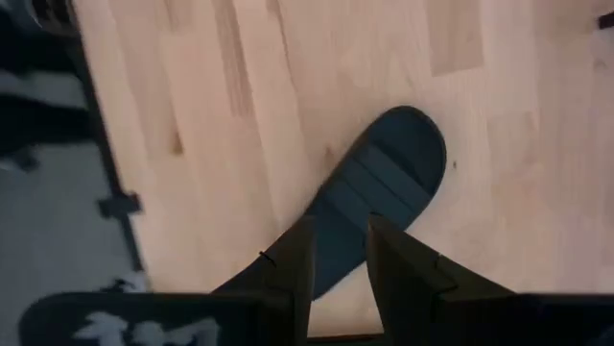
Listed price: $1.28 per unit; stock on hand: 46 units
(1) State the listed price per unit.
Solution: The listed price is $1.28 per unit.
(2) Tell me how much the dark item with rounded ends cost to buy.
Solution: Can't tell from the photo
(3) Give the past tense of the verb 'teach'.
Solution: Taught
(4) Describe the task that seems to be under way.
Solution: Possibly picking up the dark elongated object
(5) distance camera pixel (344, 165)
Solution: 30.7 cm
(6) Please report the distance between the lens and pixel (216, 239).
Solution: 38.5 cm
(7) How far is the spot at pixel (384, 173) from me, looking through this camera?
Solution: 29.5 cm
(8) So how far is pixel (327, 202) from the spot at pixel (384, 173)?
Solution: 6.2 cm
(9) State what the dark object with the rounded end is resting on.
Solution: A light wooden surface
